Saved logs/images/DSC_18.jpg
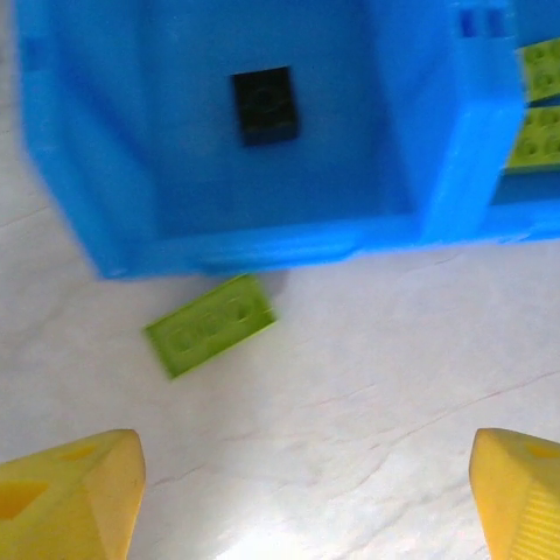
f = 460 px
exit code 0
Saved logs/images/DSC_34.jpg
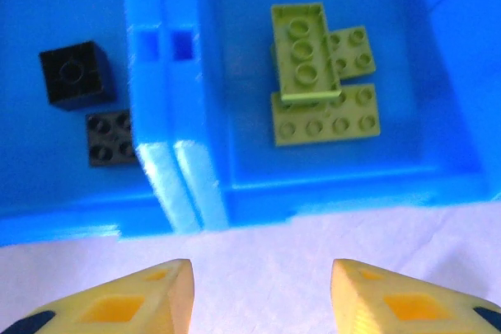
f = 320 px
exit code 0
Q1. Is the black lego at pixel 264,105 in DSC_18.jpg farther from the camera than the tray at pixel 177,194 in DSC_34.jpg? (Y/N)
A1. Y

